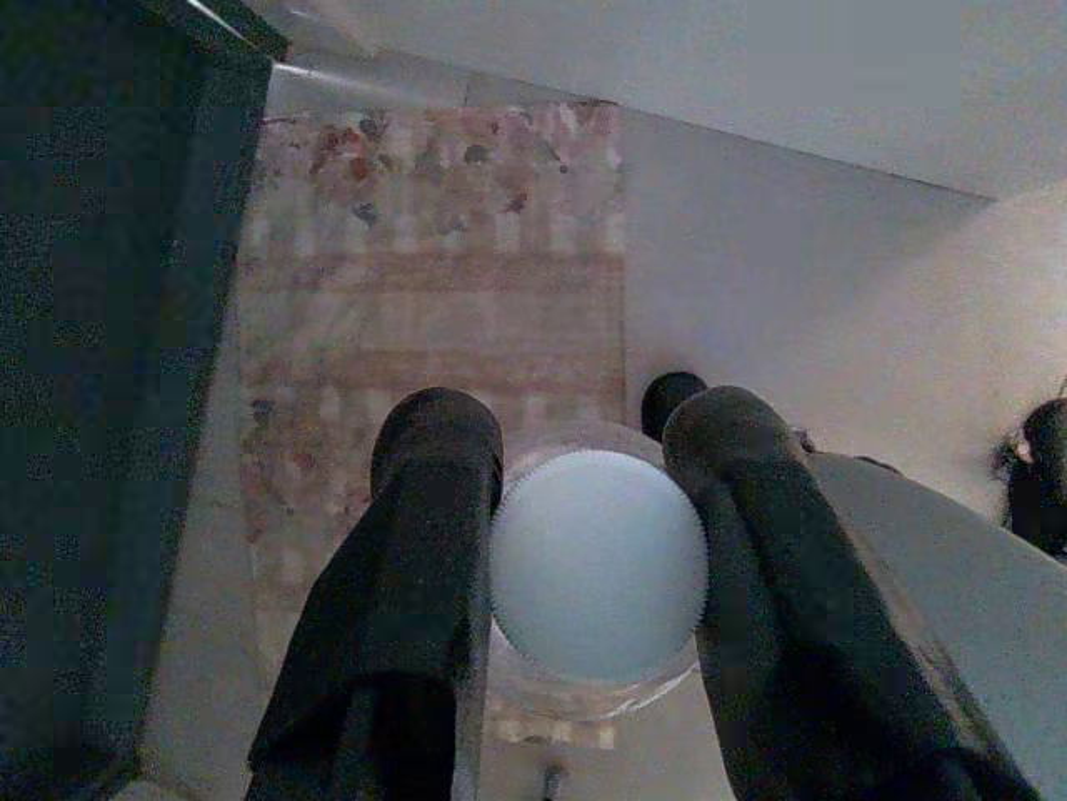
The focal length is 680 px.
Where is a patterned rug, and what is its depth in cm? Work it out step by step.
Location: (427, 249)
Edge pixels: (243, 397), (621, 387)
Size in the image = √((621 - 243)² + (397 - 387)²) = 378 px
True size ≈ 37.6 cm
Distance from the camera = focal length × true size / size in the image = 680 × 37.6 / 378 = 67.6 cm
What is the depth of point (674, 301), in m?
0.612
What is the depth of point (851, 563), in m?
0.064
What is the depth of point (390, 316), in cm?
64.8
